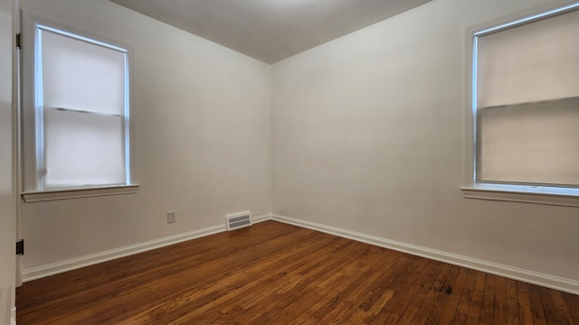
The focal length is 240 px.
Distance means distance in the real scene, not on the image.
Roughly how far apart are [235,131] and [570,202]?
3592 mm

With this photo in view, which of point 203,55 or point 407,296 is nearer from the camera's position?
point 407,296

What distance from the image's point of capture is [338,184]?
3.33 m

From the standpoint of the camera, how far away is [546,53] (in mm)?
2008

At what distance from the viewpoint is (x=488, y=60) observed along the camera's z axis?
2.26 meters

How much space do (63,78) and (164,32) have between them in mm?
1176

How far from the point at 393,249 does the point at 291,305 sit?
5.20 ft

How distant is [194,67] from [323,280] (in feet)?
9.72

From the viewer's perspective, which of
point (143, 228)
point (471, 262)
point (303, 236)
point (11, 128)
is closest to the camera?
point (11, 128)

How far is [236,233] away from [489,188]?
2963 mm

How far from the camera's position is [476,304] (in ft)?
5.76

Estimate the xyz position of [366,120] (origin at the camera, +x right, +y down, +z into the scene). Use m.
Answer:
(0.97, -0.53, 3.04)

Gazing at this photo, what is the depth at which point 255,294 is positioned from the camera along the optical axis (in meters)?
1.87

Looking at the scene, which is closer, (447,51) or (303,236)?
(447,51)

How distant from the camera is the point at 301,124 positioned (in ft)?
12.3

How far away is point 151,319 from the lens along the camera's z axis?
1591mm

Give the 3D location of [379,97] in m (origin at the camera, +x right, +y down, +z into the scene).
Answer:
(1.09, -0.79, 2.93)

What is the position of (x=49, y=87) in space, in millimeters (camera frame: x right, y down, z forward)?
(-2189, -688, 2211)

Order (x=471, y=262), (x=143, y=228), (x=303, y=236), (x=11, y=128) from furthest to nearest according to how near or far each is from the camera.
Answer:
(x=303, y=236)
(x=143, y=228)
(x=471, y=262)
(x=11, y=128)

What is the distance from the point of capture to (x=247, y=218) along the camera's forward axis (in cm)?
379

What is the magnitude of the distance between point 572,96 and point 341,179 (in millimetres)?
2189

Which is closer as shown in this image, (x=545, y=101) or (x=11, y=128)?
(x=11, y=128)

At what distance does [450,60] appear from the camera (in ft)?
7.93
